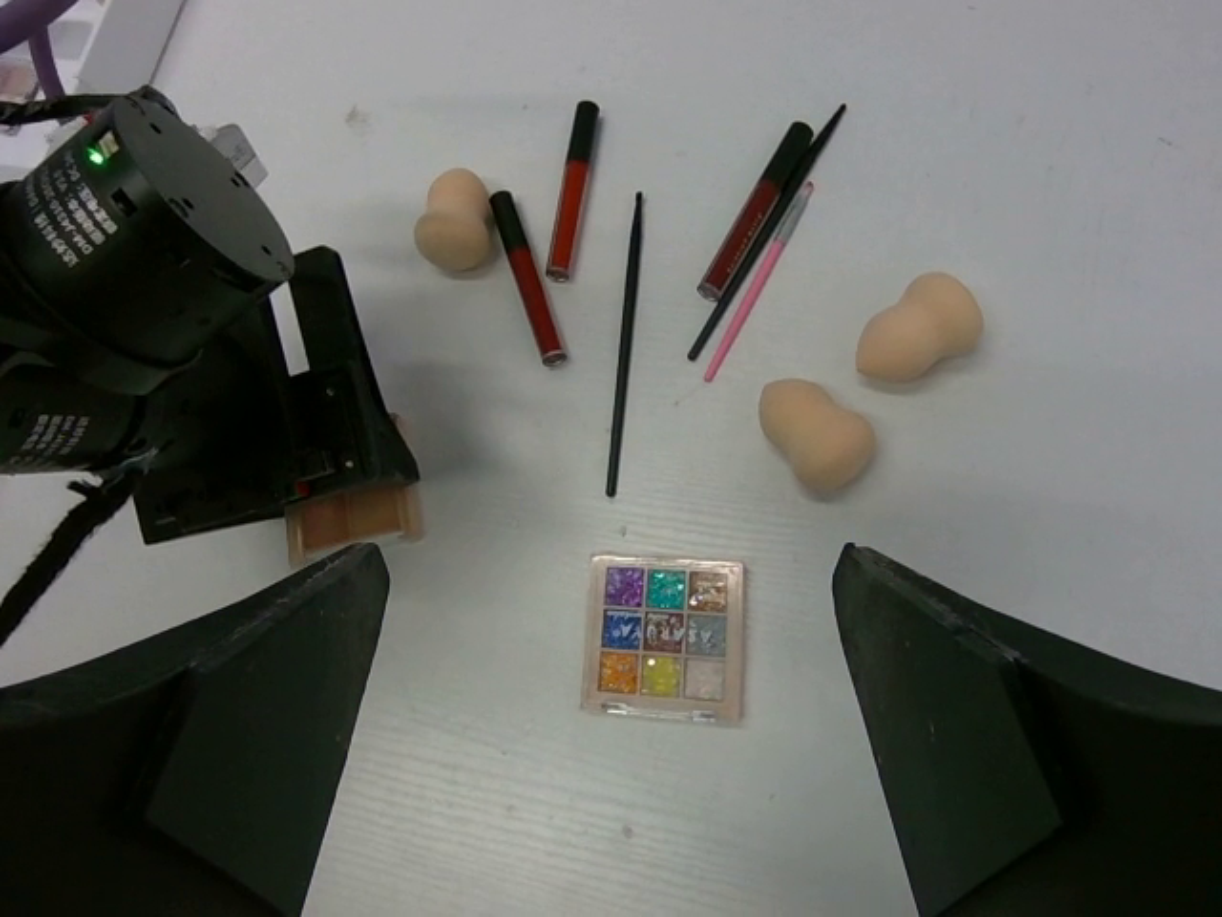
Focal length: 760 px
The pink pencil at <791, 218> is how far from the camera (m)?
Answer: 0.378 meters.
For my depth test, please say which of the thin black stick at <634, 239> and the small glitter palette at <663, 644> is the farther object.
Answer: The thin black stick.
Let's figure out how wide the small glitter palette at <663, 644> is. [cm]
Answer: 6.9 centimeters.
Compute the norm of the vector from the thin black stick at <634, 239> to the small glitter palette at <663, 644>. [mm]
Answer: 204 millimeters.
